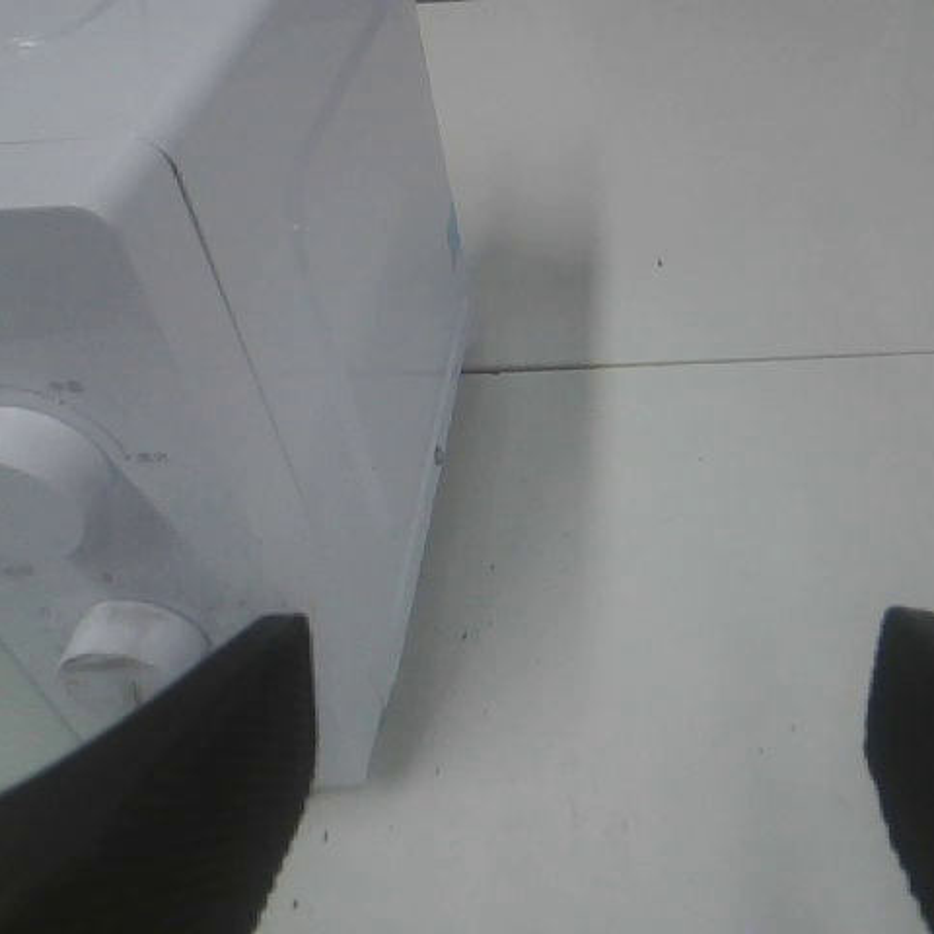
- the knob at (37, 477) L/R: left
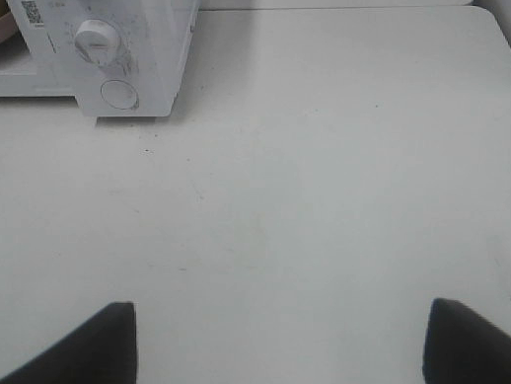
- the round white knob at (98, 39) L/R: left
